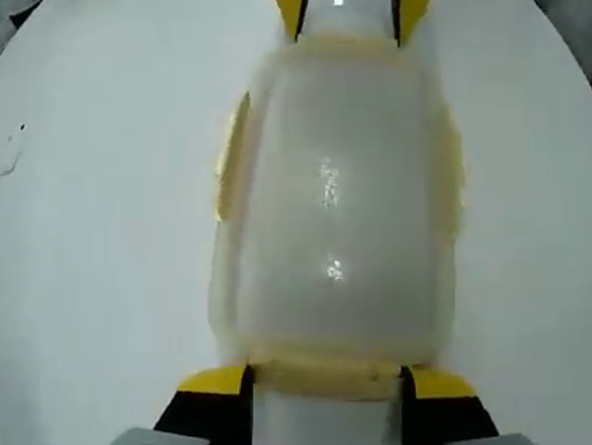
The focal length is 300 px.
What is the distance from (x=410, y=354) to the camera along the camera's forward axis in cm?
11.5

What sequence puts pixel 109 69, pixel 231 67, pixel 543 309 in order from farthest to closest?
1. pixel 109 69
2. pixel 231 67
3. pixel 543 309

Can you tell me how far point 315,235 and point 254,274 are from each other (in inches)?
1.33

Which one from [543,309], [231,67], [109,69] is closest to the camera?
[543,309]

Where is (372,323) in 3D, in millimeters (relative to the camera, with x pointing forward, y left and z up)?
(121, -33, -44)

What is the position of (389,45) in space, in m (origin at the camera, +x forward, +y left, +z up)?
(0.167, -0.059, 0.120)

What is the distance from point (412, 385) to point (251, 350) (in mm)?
73

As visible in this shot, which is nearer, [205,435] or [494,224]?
[205,435]

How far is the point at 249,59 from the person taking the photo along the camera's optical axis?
7.03 inches

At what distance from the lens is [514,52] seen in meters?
0.157

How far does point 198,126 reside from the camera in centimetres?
16.8

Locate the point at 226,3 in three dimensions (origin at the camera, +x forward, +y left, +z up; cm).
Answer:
(20.8, 6.9, 19.5)

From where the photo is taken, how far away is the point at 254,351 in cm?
12.5

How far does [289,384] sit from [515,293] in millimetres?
117

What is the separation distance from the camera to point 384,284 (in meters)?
0.126

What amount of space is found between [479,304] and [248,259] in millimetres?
113

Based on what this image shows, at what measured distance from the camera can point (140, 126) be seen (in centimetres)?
17.7

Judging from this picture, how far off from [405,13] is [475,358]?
0.625ft

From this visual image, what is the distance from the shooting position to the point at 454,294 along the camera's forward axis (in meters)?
0.121

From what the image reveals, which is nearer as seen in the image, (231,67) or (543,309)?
(543,309)

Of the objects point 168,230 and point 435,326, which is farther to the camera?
point 168,230

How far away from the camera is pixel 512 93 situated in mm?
146

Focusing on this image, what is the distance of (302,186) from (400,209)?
0.048 m
